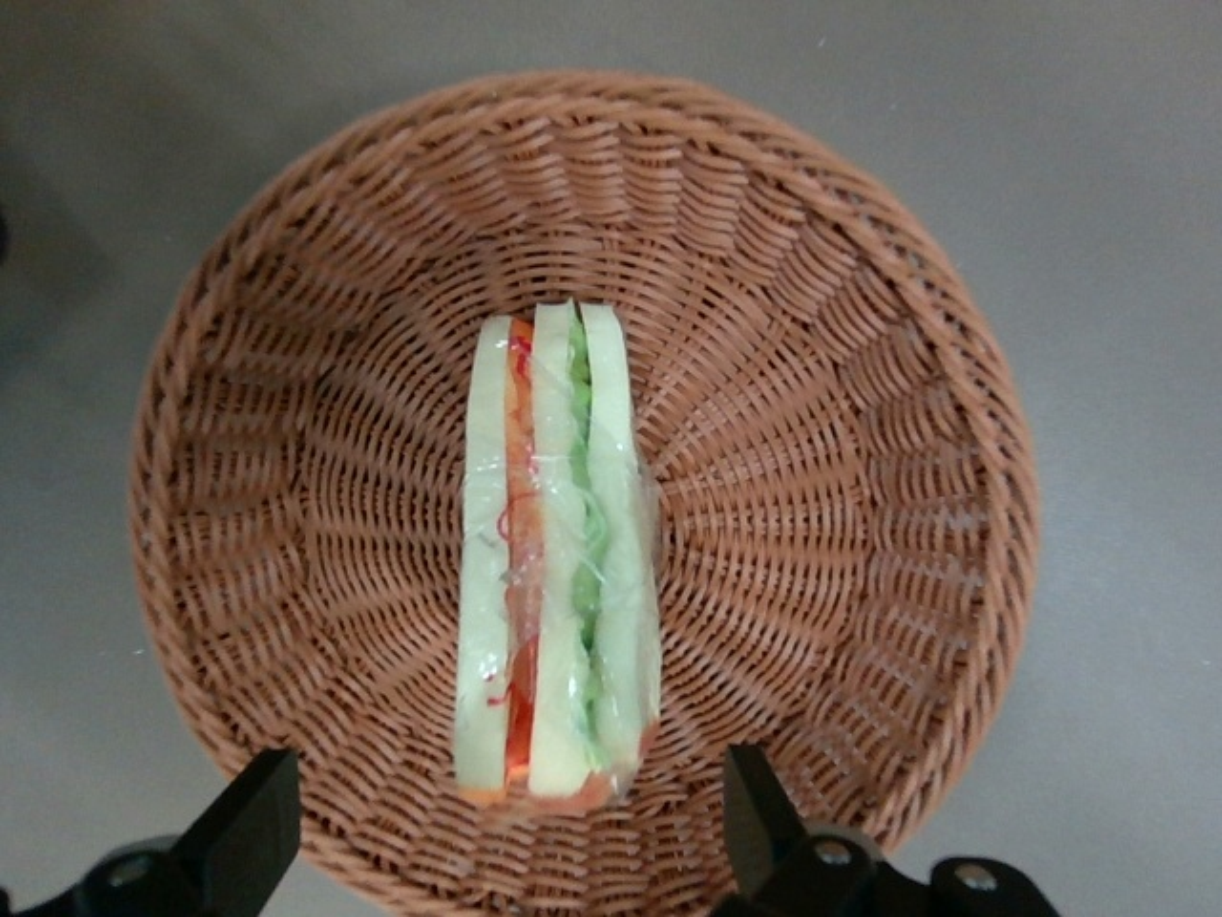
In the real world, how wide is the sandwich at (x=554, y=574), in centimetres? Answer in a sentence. The real-world width of the sandwich at (x=554, y=574) is close to 5.1 cm.
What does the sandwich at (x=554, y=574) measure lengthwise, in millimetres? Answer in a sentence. Tip to tip, the sandwich at (x=554, y=574) measures about 151 mm.
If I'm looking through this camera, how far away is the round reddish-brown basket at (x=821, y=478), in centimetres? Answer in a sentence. Seen from the camera, the round reddish-brown basket at (x=821, y=478) lies at a depth of 26.4 cm.
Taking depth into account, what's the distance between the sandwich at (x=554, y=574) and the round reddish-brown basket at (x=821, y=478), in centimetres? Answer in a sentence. The 3D distance between the sandwich at (x=554, y=574) and the round reddish-brown basket at (x=821, y=478) comes to 11.9 cm.
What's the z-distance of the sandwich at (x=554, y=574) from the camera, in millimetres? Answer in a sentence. Seen from the camera, the sandwich at (x=554, y=574) lies at a depth of 188 mm.
